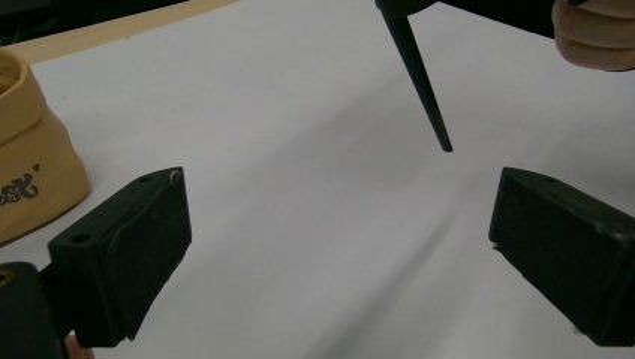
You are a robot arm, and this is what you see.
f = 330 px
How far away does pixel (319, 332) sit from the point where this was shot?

0.158 m

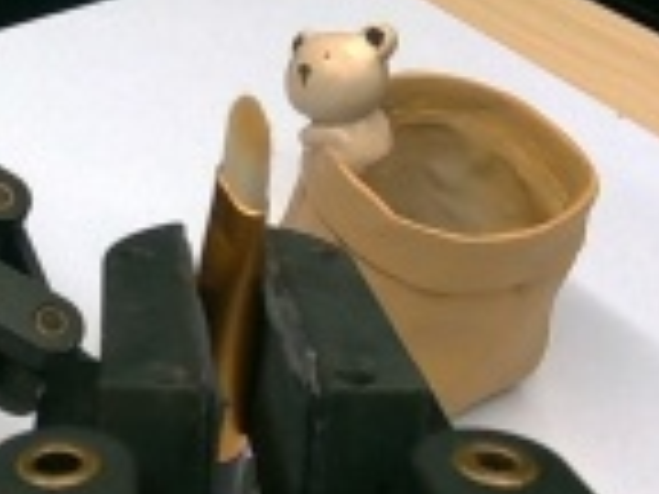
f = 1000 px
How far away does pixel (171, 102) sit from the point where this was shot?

0.421 m

